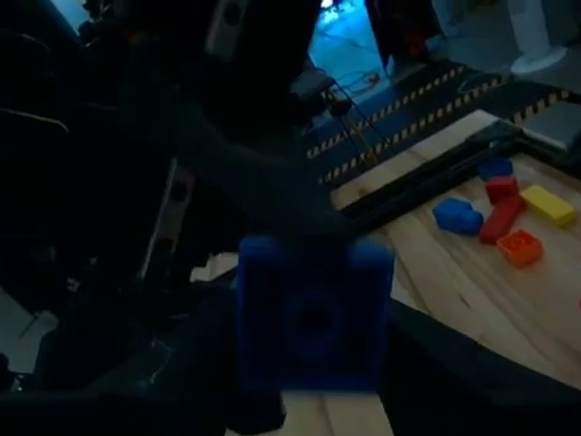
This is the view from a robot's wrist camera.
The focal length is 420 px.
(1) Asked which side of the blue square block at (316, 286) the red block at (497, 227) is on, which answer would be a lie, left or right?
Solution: left
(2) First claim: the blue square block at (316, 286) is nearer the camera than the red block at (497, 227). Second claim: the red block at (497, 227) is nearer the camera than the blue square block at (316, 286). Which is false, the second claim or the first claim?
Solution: the second claim
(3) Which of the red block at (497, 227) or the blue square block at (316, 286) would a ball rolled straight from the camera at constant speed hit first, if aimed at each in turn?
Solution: the blue square block
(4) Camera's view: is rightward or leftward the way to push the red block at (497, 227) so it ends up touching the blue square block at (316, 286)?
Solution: leftward
